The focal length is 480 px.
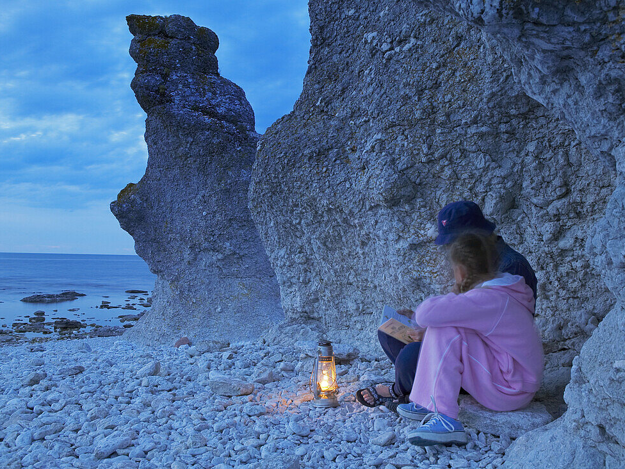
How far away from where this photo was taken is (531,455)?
246cm

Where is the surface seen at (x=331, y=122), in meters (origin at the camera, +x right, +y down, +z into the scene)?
(0.23, -1.34, 5.69)

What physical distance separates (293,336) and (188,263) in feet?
19.5

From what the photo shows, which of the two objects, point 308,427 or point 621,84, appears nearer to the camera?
point 621,84

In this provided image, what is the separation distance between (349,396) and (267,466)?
4.21 feet

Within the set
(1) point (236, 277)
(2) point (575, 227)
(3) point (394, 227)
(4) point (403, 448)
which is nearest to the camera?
(4) point (403, 448)

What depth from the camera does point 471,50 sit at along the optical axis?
167 inches

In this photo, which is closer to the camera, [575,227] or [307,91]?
[575,227]

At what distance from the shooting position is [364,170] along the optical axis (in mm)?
5147

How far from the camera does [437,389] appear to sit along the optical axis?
2.76m

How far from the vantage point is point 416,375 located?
2.94 m

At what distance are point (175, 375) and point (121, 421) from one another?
1.19 m

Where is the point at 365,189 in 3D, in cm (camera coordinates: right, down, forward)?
(57, -48, 508)

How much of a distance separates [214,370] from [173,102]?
8357 mm

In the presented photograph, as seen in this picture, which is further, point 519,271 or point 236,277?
point 236,277

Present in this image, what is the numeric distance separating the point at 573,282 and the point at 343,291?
112 inches

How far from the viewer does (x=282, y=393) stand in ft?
13.2

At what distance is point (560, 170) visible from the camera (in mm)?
3824

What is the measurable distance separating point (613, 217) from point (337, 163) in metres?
3.49

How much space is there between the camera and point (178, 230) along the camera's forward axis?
11.8m

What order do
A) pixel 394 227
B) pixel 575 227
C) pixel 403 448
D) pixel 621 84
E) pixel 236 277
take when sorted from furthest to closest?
pixel 236 277
pixel 394 227
pixel 575 227
pixel 403 448
pixel 621 84

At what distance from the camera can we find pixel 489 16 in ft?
7.04

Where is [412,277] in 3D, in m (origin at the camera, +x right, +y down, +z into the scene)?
(1.02, 0.43, 4.83)
